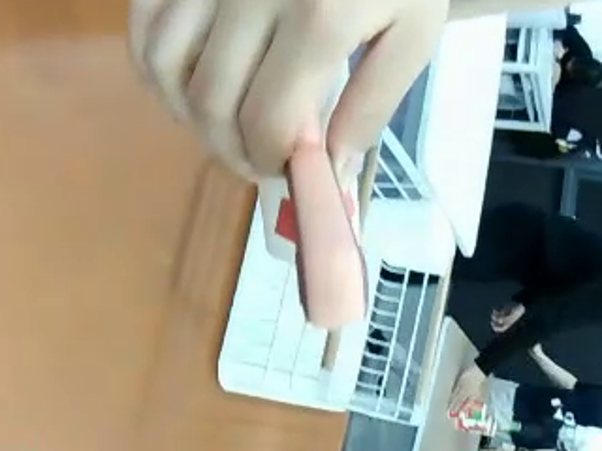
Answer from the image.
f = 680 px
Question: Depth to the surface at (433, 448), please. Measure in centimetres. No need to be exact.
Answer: 204 centimetres

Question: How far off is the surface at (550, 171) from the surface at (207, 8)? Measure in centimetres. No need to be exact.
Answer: 506 centimetres

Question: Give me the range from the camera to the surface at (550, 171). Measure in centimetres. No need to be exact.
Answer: 493 centimetres

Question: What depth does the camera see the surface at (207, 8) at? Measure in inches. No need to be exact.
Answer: 10 inches

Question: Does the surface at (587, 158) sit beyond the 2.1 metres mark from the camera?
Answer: yep

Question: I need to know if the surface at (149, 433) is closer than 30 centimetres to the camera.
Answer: nope

